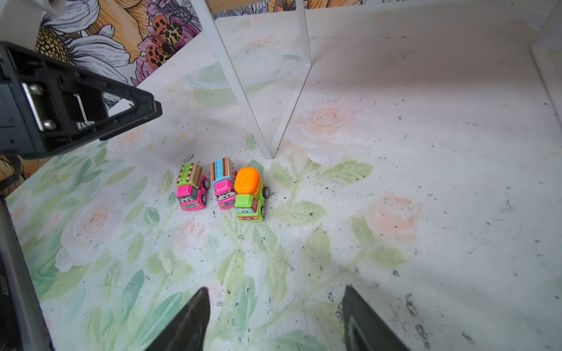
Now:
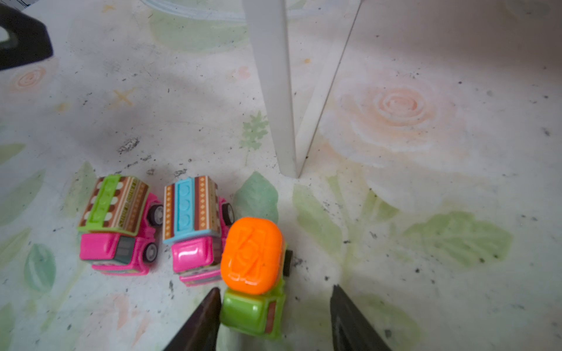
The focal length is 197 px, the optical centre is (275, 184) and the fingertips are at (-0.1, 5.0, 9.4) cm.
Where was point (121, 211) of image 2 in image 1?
[192, 175]
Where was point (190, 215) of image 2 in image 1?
[221, 171]
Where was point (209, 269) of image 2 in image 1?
[230, 194]
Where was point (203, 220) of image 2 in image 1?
[227, 172]
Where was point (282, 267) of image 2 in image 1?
[259, 185]
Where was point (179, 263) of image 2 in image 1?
[218, 190]
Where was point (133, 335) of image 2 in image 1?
[197, 233]
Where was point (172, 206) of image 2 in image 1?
[214, 170]
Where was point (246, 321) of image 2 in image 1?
[243, 202]
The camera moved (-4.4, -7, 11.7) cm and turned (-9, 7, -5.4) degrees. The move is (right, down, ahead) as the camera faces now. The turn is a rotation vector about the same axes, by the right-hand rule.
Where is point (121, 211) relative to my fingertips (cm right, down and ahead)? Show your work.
Match in image 1: (192, 175)
Lens distortion: small
Without the rotation = (192, 175) rotated by (9, -7, 5.4) degrees = (162, 132)
Disparity in y = 132 - 211 = -79 px
Pixels from centre = 132 - 184 = -52 px
Depth = (focal length * move down - pixels from centre * move ahead) / disparity = (197 * (-7) - (-52) * 11.7) / (-79) = (-1379 - (-608.4)) / (-79) = -770.6 / (-79) = 9.8 cm
Right of the camera ≈ -7.7 cm
Down from the camera ≈ 1.2 cm
From the fingertips = (right, down, depth) - fingertips = (-7.7, 1.2, 9.8) - (-0.1, 5.0, 9.4) = (-7.6, -3.8, 0.4) cm
Between the fingers? no
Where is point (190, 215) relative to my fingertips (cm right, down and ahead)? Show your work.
Match in image 1: (221, 171)
Lens distortion: small
Without the rotation = (221, 171) rotated by (9, -7, 5.4) degrees = (195, 131)
Disparity in y = 131 - 215 = -84 px
Pixels from centre = 131 - 184 = -53 px
Depth = (focal length * move down - pixels from centre * move ahead) / disparity = (197 * (-7) - (-53) * 11.7) / (-84) = (-1379 - (-620.1)) / (-84) = -758.9 / (-84) = 9.0 cm
Right of the camera = (x - centre x) * depth / focal length = (190 - 275) * 9.0 / 197 = -3.9 cm
Down from the camera = (y - centre y) * depth / focal length = (215 - 184) * 9.0 / 197 = 1.4 cm
From the fingertips = (right, down, depth) - fingertips = (-3.9, 1.4, 9.0) - (-0.1, 5.0, 9.4) = (-3.8, -3.6, -0.4) cm
Between the fingers? no
